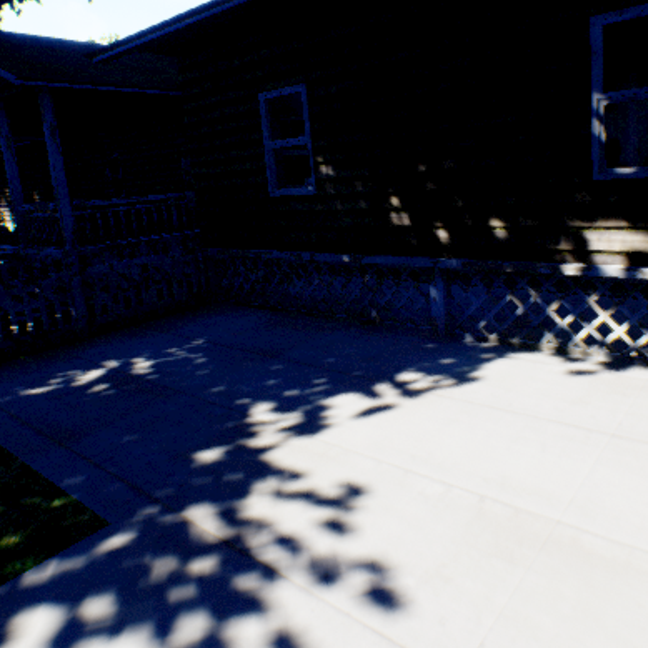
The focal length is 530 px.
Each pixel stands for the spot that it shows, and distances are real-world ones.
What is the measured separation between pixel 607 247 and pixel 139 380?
5497mm

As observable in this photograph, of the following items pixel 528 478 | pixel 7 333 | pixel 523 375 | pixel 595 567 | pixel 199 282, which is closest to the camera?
pixel 595 567

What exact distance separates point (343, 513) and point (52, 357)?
5.90 metres

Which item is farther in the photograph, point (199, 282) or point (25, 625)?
point (199, 282)

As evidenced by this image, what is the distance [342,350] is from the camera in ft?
22.7

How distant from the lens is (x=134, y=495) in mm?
4313

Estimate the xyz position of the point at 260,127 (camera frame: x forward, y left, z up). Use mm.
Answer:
(8241, 979, 3130)

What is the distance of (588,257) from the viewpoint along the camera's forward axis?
17.6 ft

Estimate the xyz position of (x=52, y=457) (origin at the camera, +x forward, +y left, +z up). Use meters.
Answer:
(5.09, 2.32, -1.11)

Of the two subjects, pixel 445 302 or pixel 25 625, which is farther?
pixel 445 302

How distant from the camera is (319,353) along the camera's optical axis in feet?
22.6

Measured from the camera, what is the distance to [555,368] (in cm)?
556

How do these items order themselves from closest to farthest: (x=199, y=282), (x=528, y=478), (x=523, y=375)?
(x=528, y=478) → (x=523, y=375) → (x=199, y=282)

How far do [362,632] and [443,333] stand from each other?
14.9ft

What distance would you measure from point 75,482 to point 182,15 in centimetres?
574

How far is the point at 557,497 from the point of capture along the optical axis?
357 cm

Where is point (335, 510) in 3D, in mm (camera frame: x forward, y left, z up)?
(3785, -103, -1227)

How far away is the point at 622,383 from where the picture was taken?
502cm

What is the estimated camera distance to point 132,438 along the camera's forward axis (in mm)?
5233

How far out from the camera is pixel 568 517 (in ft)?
11.1

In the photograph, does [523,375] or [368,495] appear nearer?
[368,495]

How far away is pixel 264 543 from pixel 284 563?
24 centimetres

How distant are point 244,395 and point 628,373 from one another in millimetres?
3973
